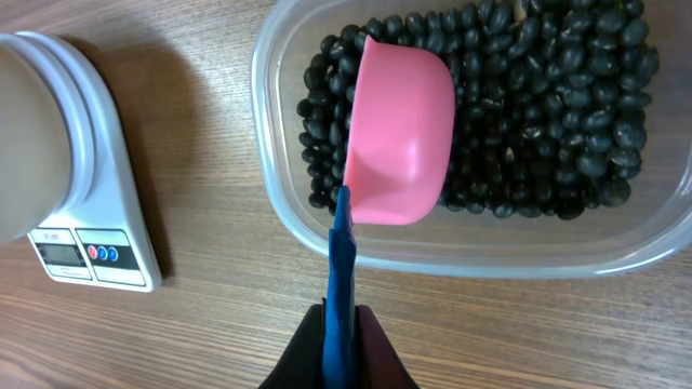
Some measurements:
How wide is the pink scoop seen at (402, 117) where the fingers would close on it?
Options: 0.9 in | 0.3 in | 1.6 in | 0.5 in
1.6 in
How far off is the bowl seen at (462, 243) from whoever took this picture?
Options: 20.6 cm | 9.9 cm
20.6 cm
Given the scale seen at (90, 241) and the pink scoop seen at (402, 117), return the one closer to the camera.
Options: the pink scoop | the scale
the pink scoop
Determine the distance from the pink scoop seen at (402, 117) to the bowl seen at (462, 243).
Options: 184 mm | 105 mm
105 mm
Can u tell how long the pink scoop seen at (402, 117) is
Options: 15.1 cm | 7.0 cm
7.0 cm
